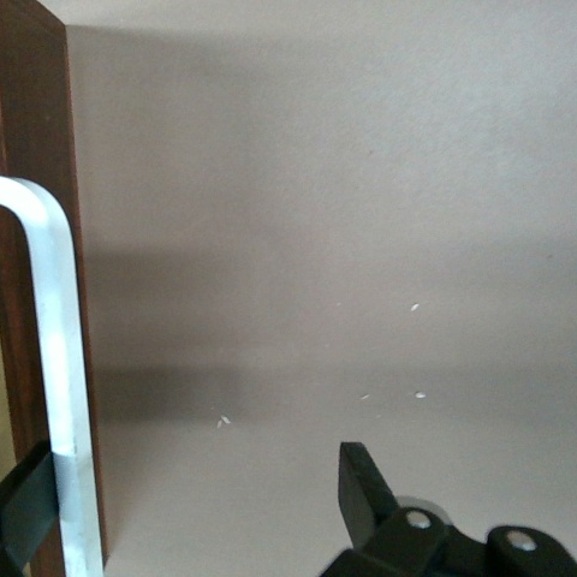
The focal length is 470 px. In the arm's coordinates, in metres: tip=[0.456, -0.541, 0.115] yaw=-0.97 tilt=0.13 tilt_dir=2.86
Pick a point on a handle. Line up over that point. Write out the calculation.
Handle: pixel (57, 348)
Where the gripper would land: (235, 360)
Error right in the picture ≈ -0.034 m
Error up in the picture ≈ 0.053 m
Picture right, in the arm's axes = (cos(yaw), sin(yaw)) = (cos(-0.97), sin(-0.97)) = (0.565, -0.825)
Picture up, in the arm's axes = (-sin(yaw), cos(yaw)) = (0.825, 0.565)
Move = error right × picture right + error up × picture up = -0.034 × (0.565, -0.825) + 0.053 × (0.825, 0.565) = (0.025, 0.058) m
Goal = tip + move = (0.456, -0.541) + (0.025, 0.058) = (0.481, -0.483) m
Length of the move = √(0.025² + 0.058²) = 0.063 m
Lined up already (within 0.02 m)? 0.063 ≥ 0.02, so no
